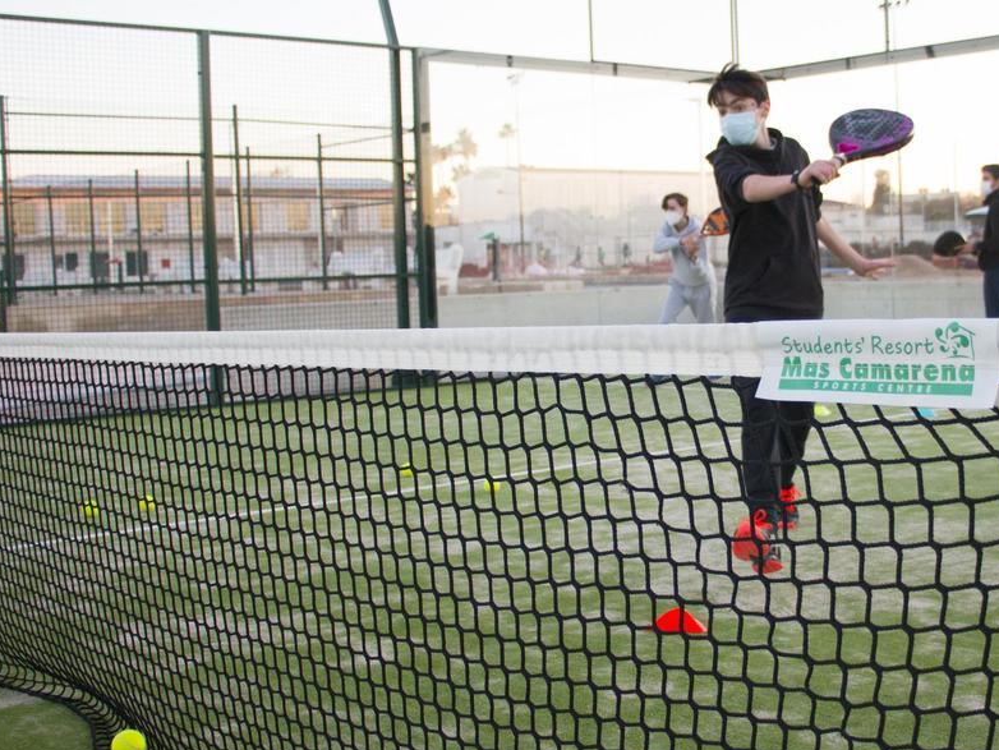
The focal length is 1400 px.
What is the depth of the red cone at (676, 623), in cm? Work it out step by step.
Endpoints: (653, 622), (706, 627)
Real size ~ 15.0 cm
Apparent size = sqrt((706 - 653)**2 + (627 - 622)**2) = 53 px
Depth = focal length * real size / apparent size = 1400 * 15.0 / 53 = 396.2 cm
